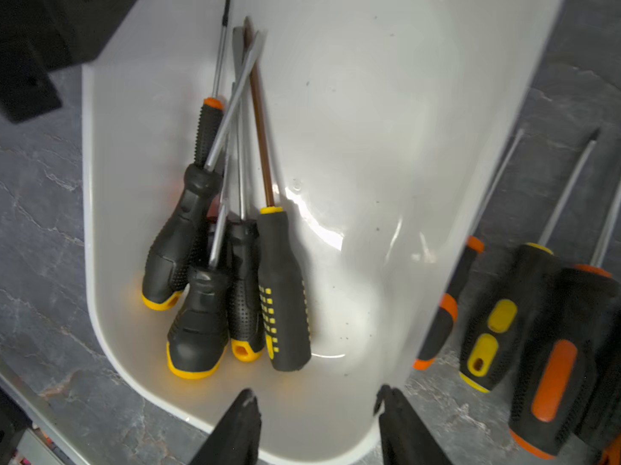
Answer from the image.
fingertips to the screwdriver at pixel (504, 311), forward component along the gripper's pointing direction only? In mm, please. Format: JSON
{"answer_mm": 66}
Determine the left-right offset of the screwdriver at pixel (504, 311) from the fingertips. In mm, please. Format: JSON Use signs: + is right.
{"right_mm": 103}
